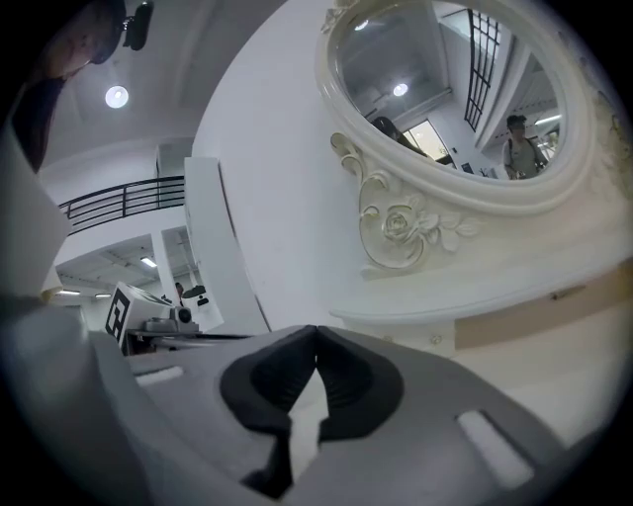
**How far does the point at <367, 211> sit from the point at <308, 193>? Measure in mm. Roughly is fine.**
219 mm

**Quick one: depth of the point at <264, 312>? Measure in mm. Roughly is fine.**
915 mm

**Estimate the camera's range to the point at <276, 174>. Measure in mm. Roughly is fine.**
506 mm

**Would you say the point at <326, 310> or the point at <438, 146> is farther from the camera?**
the point at <326, 310>

